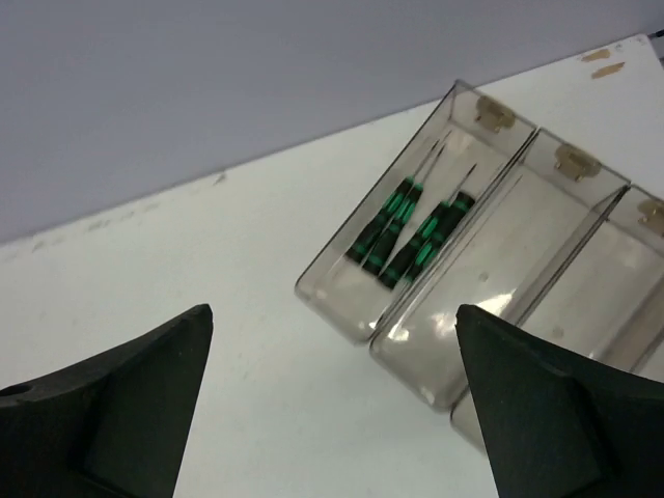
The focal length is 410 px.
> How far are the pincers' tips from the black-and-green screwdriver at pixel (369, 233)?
Roughly 26.4 cm.
